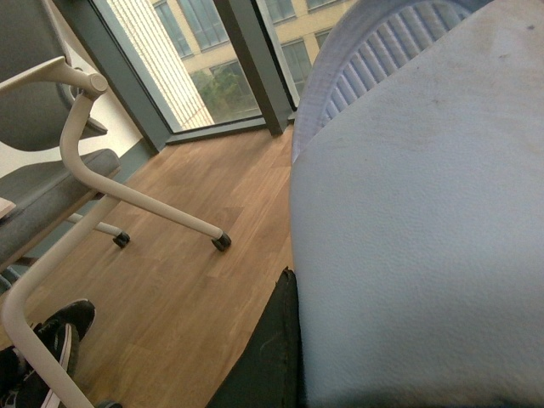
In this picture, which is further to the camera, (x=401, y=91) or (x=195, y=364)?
(x=195, y=364)

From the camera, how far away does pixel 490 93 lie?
6.5cm

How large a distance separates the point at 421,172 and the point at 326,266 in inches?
1.04

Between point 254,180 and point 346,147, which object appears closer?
point 346,147

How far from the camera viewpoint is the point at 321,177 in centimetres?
8.1

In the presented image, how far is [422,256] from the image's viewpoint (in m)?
0.061

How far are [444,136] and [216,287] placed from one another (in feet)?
2.888

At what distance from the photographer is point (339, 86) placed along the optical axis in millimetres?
114

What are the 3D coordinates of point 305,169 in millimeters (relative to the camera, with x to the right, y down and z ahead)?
(9, -10, 88)

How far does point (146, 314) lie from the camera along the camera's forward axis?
92.8cm

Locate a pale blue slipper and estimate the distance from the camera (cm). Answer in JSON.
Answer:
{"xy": [425, 239], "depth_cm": 6.1}

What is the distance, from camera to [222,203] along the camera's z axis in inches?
48.18

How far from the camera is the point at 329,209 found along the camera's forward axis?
0.075 metres

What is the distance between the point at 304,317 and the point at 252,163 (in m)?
1.336

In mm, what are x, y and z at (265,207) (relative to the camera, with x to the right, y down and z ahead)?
(-20, -3, 1101)

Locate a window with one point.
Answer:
(212, 60)

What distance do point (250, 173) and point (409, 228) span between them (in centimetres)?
126.9

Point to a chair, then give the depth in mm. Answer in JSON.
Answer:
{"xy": [73, 152], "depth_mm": 643}

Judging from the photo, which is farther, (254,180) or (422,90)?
(254,180)

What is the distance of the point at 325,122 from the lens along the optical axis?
11.6cm
